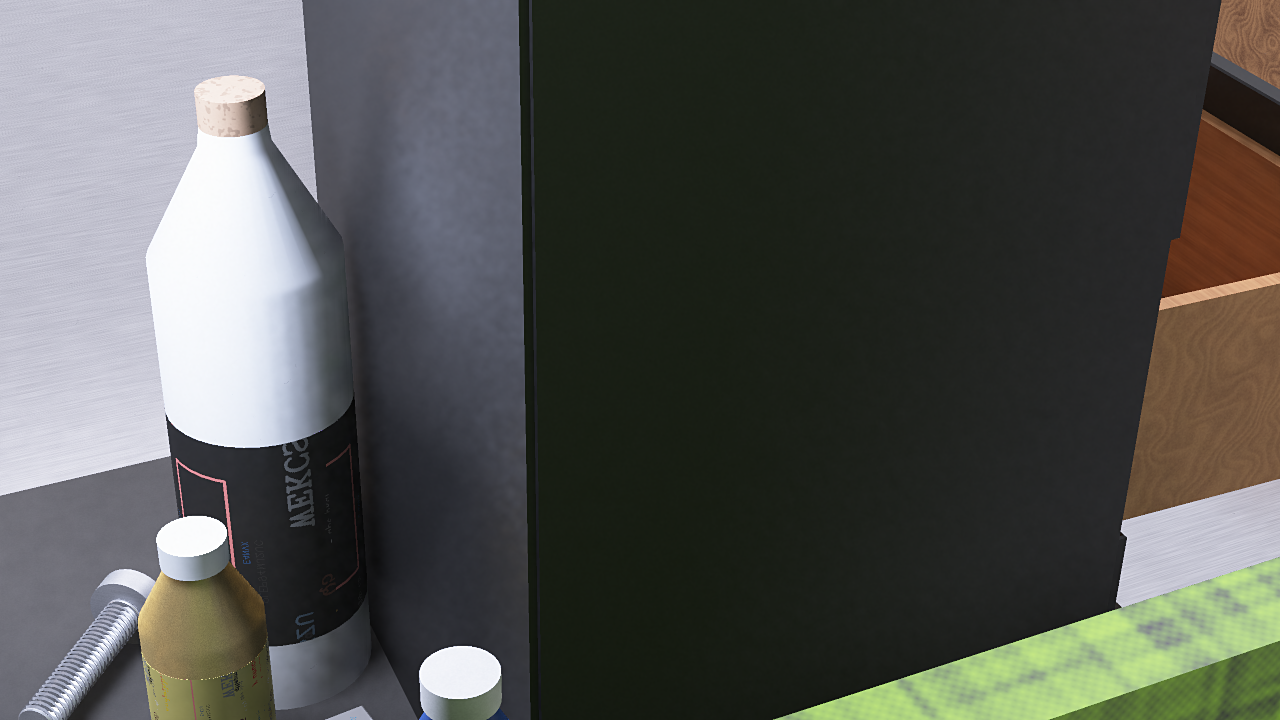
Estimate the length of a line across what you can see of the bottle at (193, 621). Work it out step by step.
True size ≈ 5.5 cm
Edge pixels: (138, 627), (264, 614)
Size in the image = √((264 - 138)² + (627 - 614)²) = 127 px
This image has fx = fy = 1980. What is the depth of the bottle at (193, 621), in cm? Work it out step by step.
Distance = focal length · true size / size in the image = 1980 · 5.5 / 127 = 85.7 cm
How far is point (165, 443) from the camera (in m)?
2.503
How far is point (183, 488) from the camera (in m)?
0.926
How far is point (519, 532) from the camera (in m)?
0.741
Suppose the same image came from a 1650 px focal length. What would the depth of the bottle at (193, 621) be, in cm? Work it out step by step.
Distance = focal length · true size / size in the image = 1650 · 5.5 / 127 = 71.5 cm
